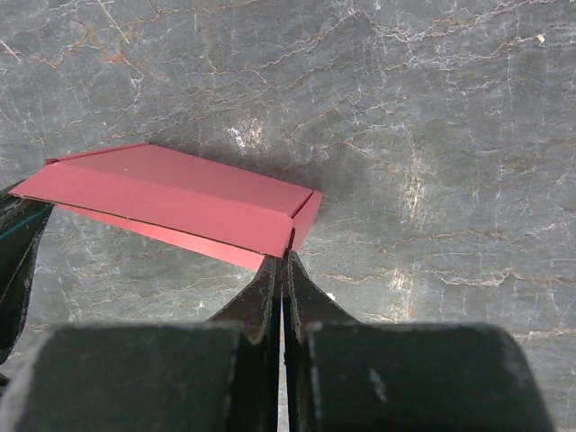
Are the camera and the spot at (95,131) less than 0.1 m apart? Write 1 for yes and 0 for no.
0
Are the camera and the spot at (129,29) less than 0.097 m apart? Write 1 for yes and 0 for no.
0
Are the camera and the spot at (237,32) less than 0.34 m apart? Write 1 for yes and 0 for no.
1
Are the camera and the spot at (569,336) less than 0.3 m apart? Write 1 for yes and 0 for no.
1
